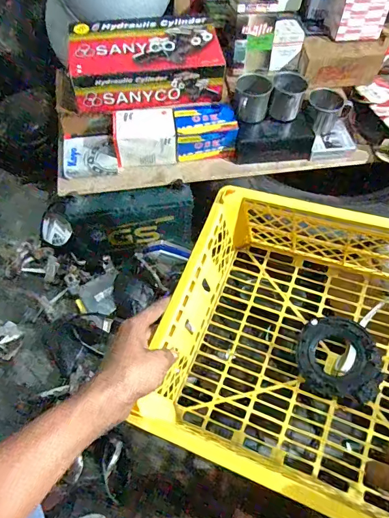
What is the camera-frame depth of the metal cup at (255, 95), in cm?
72.4
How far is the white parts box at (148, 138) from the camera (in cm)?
72.7
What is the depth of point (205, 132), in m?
0.704
